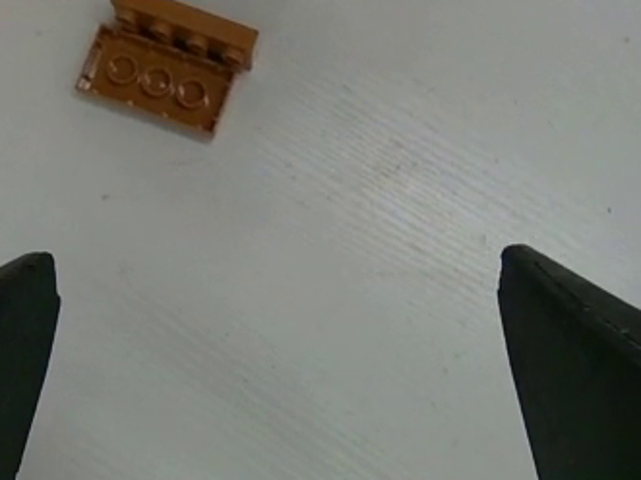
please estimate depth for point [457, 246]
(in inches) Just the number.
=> 13.6
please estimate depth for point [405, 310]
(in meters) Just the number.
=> 0.341
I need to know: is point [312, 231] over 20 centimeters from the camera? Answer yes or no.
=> yes
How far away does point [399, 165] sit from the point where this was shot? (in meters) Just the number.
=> 0.344
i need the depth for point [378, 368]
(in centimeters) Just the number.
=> 33.9
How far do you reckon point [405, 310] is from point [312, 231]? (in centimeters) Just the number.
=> 5.4
